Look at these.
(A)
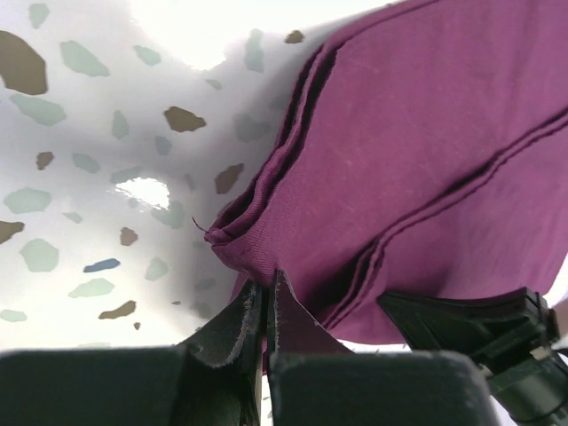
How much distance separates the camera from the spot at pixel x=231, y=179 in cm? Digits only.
18.6
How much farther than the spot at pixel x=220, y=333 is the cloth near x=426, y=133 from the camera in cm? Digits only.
16.6
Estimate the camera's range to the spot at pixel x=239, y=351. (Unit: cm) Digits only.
6.9
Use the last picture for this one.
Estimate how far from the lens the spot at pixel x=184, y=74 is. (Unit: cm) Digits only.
14.8
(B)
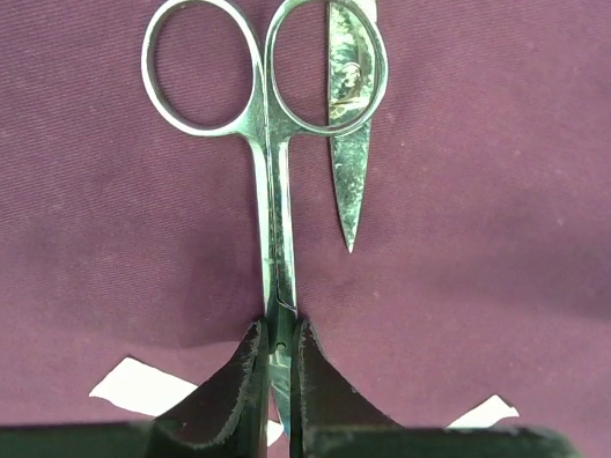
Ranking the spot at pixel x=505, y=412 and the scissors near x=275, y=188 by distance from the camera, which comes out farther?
spot at pixel x=505, y=412
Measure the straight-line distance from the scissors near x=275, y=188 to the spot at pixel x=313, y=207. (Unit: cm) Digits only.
1.3
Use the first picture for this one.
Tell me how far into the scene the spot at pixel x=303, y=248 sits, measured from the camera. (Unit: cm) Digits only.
23.7
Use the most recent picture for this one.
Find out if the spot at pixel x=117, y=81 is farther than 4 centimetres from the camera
Yes.
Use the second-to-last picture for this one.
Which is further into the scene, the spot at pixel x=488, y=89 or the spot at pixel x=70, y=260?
spot at pixel x=488, y=89
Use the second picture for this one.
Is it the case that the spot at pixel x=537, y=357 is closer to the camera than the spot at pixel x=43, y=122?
No.
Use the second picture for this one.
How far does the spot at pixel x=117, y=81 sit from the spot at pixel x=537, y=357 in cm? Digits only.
17.0
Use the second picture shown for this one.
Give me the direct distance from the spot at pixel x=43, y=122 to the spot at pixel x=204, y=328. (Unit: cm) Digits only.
7.3
